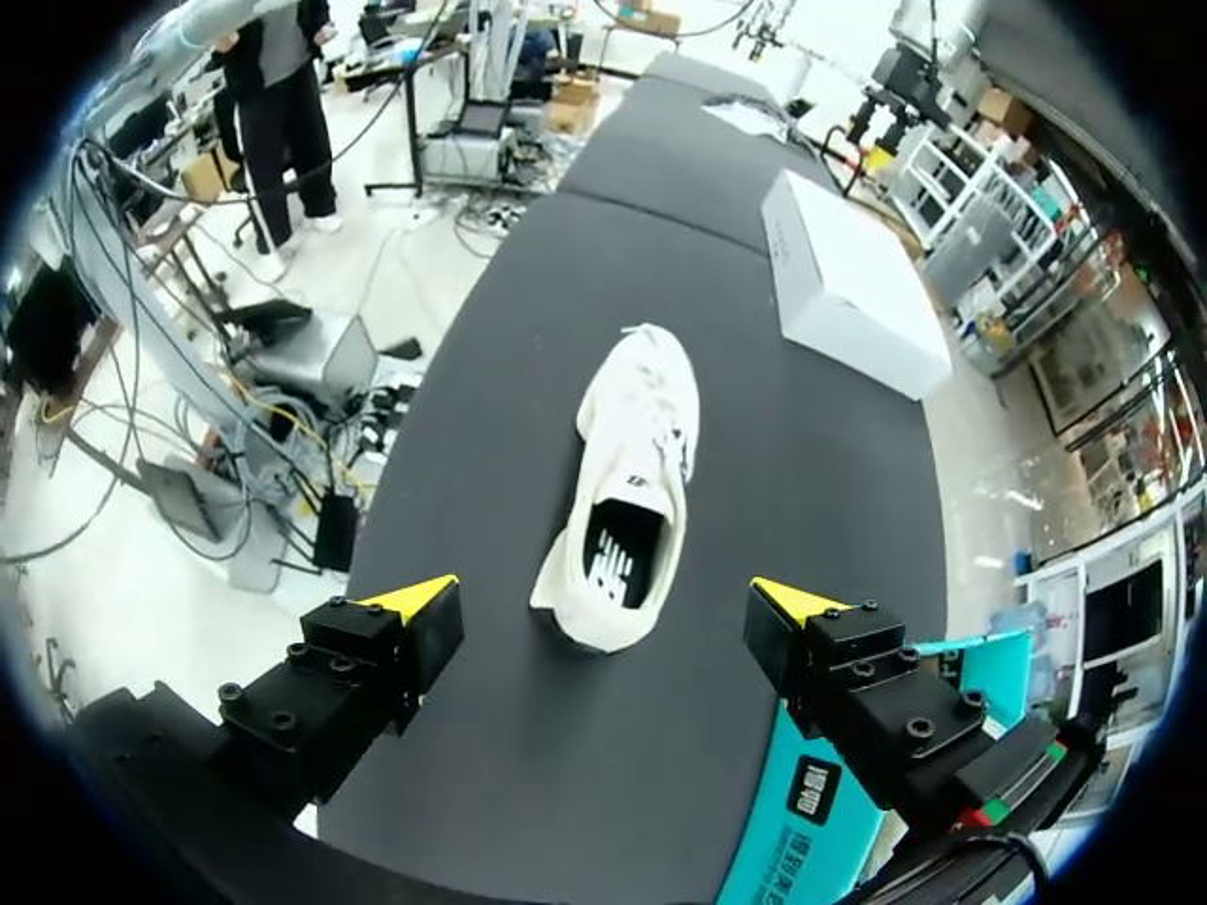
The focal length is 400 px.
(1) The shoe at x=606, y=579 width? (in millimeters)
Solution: about 74mm
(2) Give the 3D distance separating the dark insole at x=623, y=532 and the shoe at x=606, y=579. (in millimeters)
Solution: about 40mm
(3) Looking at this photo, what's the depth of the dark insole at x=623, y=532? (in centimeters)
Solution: about 30.6cm
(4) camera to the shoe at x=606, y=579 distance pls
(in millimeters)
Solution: about 288mm
